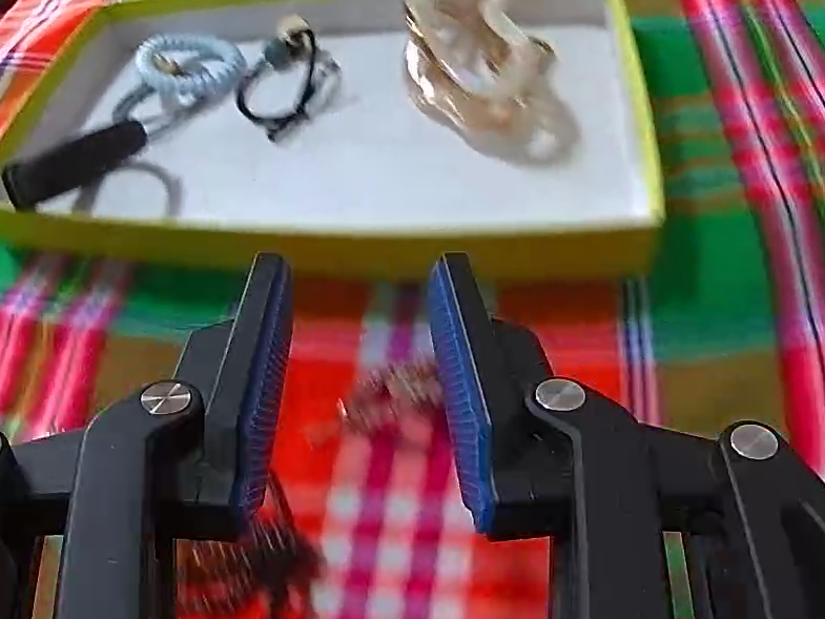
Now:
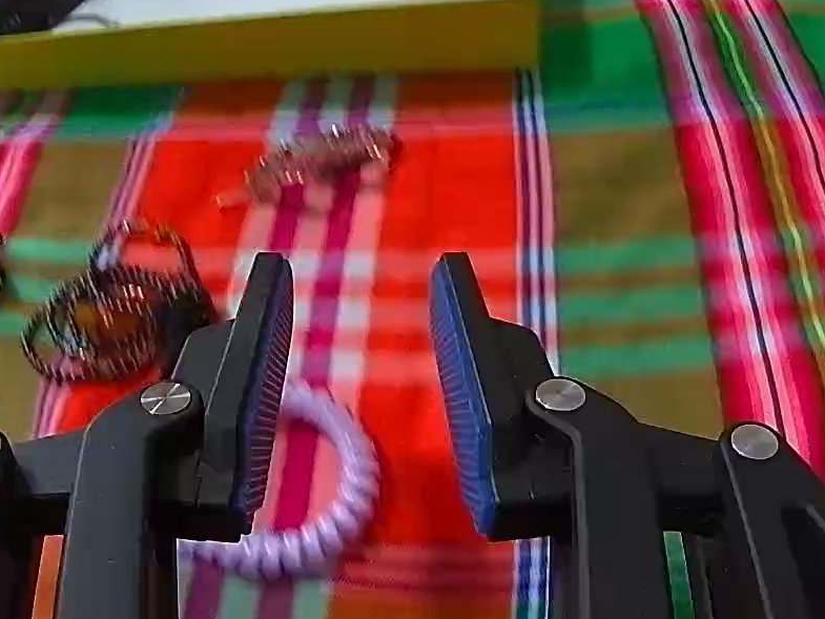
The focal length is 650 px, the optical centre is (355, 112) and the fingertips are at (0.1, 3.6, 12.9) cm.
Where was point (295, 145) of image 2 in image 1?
[389, 371]
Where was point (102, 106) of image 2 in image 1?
[171, 292]
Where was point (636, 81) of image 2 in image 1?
[747, 297]
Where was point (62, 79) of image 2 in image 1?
[123, 253]
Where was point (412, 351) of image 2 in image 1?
[512, 599]
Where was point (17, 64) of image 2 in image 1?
[69, 235]
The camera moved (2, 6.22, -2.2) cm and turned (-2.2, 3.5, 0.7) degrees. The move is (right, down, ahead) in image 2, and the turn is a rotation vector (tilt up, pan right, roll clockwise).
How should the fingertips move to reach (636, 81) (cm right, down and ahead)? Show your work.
Match in image 1: (747, 297)
Lens distortion: too large to triangulate
Depth by eye ≈ 21.1 cm
Right of the camera ≈ 9.8 cm
Down from the camera ≈ -1.1 cm
From the fingertips = (right, down, depth) − fingertips = (9.8, -1.1, 21.1) − (0.1, 3.6, 12.9) = (9.7, -4.7, 8.2) cm
Between the fingers? no
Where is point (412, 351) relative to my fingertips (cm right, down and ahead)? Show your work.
Match in image 1: (512, 599)
Lens distortion: too large to triangulate
Depth by eye ≈ 16.2 cm
Right of the camera ≈ 1.5 cm
Down from the camera ≈ 6.3 cm
From the fingertips = (right, down, depth) − fingertips = (1.5, 6.3, 16.2) − (0.1, 3.6, 12.9) = (1.4, 2.7, 3.3) cm
Between the fingers? no
